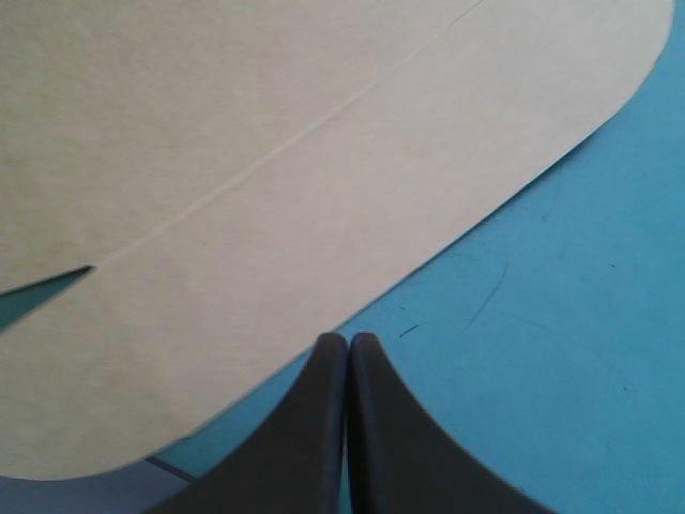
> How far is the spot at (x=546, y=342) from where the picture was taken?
10.7 inches.
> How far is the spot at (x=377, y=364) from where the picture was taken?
4.0 inches.
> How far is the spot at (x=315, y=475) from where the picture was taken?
2.6 inches.
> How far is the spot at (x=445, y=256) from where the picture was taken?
11.2 inches.
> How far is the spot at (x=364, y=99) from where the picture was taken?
12.5 inches.
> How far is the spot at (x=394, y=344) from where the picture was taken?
10.5 inches.
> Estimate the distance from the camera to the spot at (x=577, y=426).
10.3 inches.
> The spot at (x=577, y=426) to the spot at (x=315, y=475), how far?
9.3 inches.
